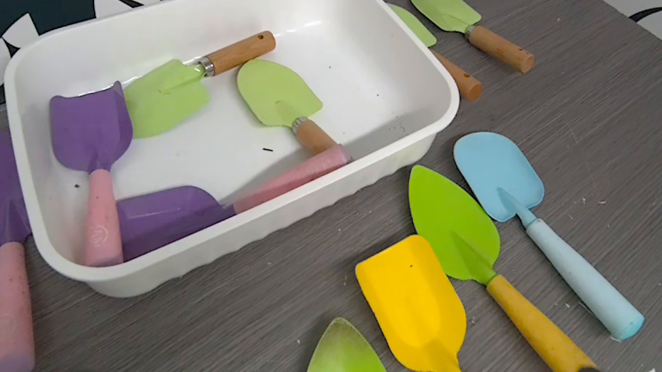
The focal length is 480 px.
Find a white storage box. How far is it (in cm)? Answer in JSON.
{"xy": [381, 84], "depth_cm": 51.2}
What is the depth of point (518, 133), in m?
0.51
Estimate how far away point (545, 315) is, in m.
0.39
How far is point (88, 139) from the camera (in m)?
0.42
